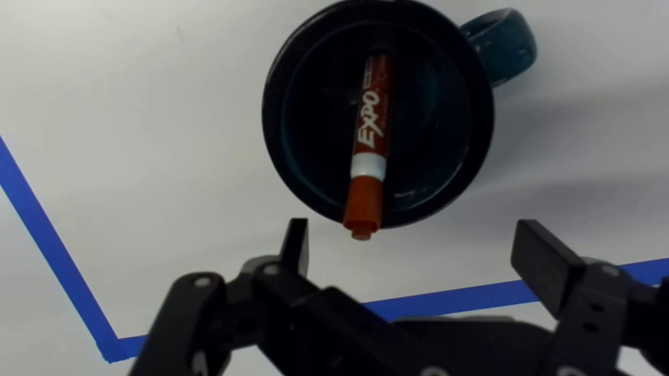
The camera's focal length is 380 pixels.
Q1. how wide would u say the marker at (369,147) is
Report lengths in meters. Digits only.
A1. 0.017

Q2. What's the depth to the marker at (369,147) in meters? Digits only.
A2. 0.185

